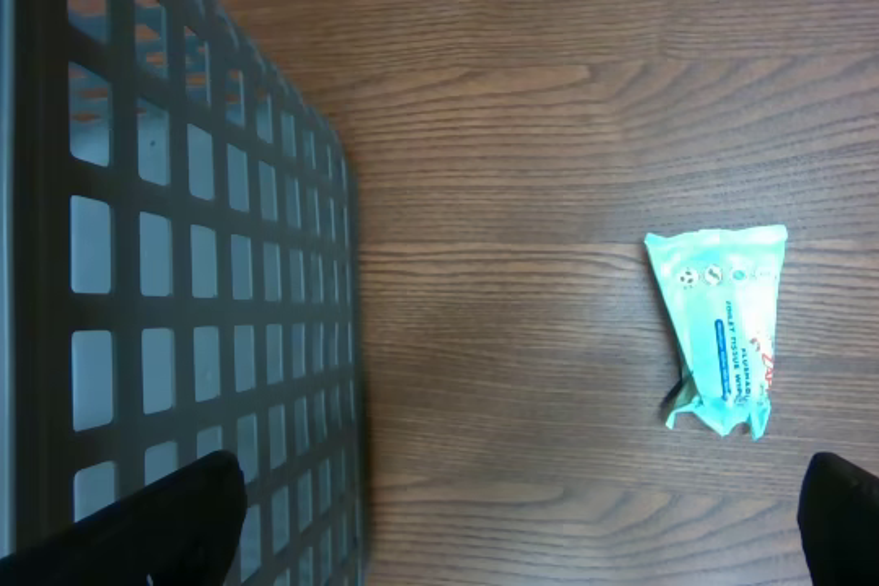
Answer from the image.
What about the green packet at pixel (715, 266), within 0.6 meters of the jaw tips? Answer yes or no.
Yes.
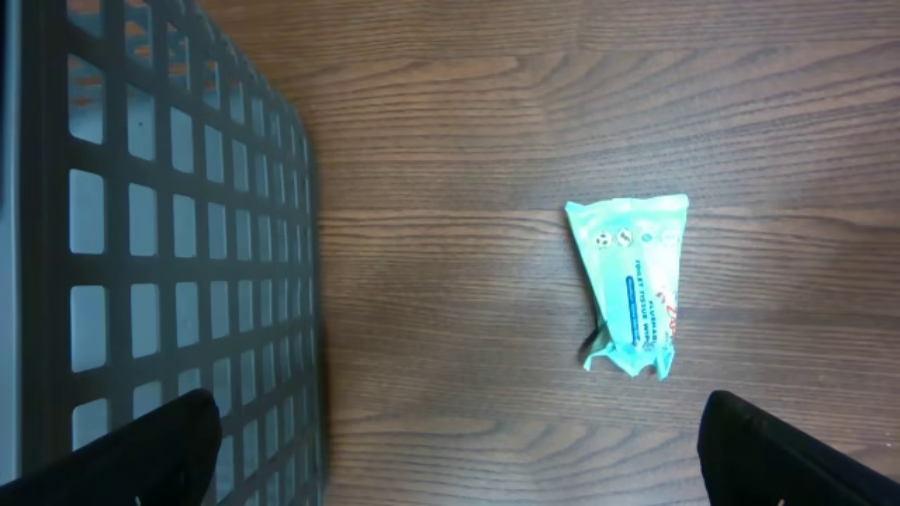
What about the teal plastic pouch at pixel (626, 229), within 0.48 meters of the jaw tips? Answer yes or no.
Yes.
